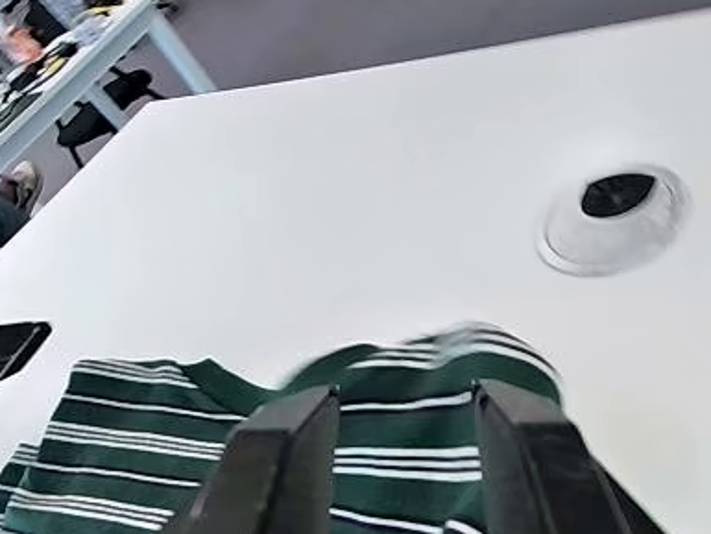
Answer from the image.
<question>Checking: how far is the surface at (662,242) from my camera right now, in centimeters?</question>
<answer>21.3 centimeters</answer>
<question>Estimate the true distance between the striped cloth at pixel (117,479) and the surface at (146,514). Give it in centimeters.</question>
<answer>3.8 centimeters</answer>
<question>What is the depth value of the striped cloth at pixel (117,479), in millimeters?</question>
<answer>306 millimeters</answer>
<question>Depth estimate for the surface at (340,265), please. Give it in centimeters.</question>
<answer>33.1 centimeters</answer>
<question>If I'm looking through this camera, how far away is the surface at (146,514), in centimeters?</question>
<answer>27.8 centimeters</answer>
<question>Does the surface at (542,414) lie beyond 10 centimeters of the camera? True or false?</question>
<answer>false</answer>
